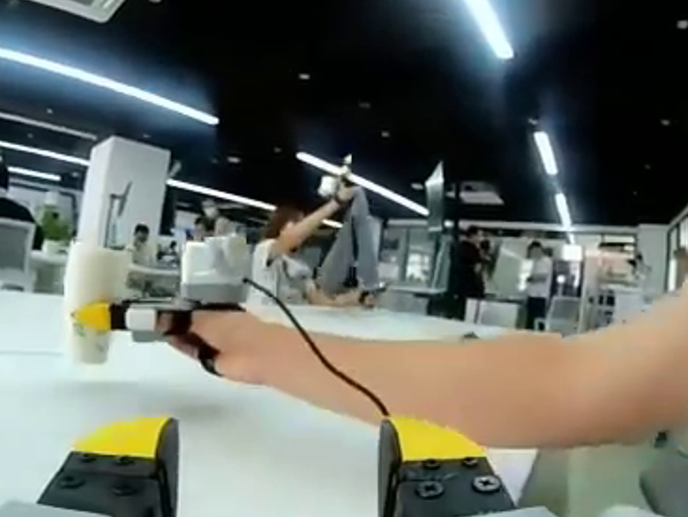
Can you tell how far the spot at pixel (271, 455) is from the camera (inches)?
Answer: The depth is 13.1 inches.
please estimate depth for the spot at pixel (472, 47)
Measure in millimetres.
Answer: Somewhere near 2704 millimetres.
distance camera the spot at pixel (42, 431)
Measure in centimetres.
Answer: Around 25.3 centimetres.
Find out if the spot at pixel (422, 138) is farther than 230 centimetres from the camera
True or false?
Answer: true
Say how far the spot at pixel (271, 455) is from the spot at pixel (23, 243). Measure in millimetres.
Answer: Roughly 2358 millimetres in a straight line.
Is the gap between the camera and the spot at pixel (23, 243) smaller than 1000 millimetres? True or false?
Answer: false
